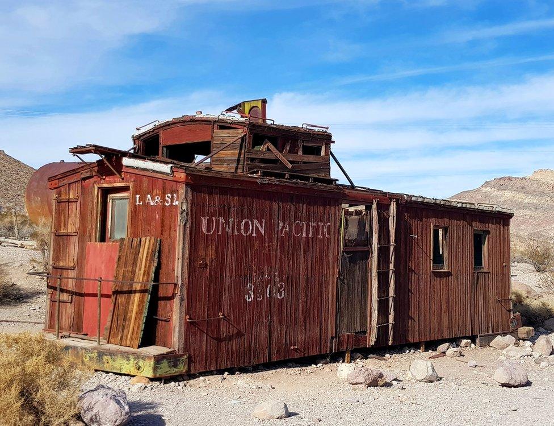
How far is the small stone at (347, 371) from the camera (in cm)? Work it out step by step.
Edge pixels: (337, 368), (355, 368)
Real span ≈ 33.1 cm
Span in the image = 355 - 337 = 18 px
Focal length ≈ 590 px
Distance from the camera = focal length × real span / span in the image = 590 × 33.1 / 18 = 1084.9 cm
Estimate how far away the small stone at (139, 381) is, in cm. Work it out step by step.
Edge pixels: (130, 381), (150, 380)
Real span ≈ 31.4 cm
Span in the image = √((150 - 130)² + (381 - 380)²) = 20 px
Distance from the camera = focal length × real span / span in the image = 590 × 31.4 / 20 = 926.3 cm
